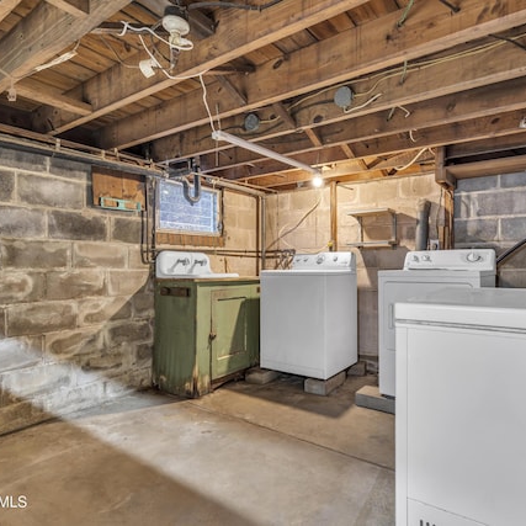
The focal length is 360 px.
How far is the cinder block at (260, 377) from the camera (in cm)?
329.3
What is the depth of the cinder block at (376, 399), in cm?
271.3
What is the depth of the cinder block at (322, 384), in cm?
302.6
